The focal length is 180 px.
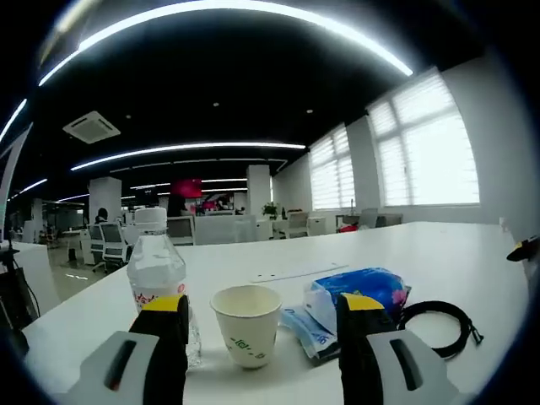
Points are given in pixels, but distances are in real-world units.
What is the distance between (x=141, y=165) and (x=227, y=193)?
2.766m

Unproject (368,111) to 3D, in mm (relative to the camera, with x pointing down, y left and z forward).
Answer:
(-1808, -1775, 2395)

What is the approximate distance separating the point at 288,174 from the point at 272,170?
0.545 meters

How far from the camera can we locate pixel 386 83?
1736 millimetres

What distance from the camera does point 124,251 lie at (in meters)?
2.105

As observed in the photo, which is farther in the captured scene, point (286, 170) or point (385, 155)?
point (286, 170)

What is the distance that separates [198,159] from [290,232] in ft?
10.281

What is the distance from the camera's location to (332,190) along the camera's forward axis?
372.2 centimetres

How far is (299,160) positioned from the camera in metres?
5.056

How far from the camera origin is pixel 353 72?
181.8 cm

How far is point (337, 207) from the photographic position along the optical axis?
3.565 meters

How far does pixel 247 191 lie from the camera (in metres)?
5.156

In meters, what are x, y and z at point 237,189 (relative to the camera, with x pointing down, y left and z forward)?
(-0.751, 0.914, 5.319)

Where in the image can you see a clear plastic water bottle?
(157, 275)

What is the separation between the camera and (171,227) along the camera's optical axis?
2.124 metres

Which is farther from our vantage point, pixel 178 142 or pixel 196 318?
pixel 178 142

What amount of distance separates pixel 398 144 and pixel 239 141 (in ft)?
10.686

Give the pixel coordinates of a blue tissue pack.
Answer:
[354,291]
